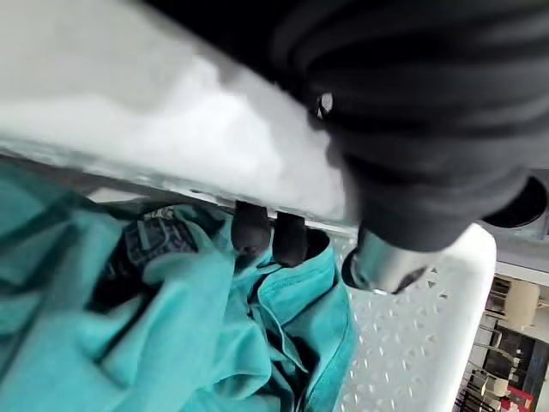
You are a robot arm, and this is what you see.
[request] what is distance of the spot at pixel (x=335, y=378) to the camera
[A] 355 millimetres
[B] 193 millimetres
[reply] [B] 193 millimetres
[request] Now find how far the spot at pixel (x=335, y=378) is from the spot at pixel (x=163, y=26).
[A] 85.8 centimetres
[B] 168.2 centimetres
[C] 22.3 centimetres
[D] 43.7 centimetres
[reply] [C] 22.3 centimetres
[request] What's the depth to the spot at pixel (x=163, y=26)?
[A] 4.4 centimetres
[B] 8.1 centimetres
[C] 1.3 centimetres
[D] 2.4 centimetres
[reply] [A] 4.4 centimetres
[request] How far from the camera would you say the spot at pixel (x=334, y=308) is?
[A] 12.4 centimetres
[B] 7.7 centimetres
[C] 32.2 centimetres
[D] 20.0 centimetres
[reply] [D] 20.0 centimetres
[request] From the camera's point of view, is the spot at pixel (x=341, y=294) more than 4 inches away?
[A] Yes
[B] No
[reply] [A] Yes
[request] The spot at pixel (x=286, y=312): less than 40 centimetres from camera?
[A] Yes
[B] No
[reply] [A] Yes
